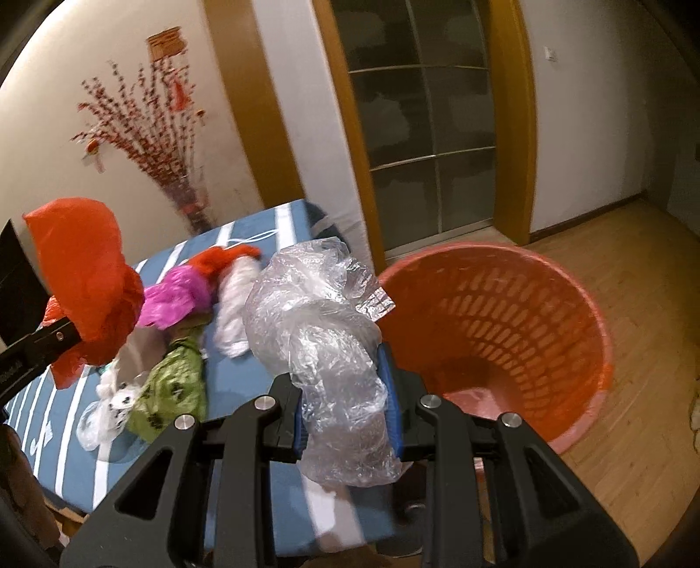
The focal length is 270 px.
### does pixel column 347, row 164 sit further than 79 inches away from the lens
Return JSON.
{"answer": false}

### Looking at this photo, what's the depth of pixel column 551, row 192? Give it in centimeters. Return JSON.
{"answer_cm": 128.5}

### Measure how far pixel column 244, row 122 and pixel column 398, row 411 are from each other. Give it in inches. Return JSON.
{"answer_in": 38.4}

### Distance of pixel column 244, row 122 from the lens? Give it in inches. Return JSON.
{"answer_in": 29.7}

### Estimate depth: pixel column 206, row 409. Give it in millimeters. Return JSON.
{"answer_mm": 207}

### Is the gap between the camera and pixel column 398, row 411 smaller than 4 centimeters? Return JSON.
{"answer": false}

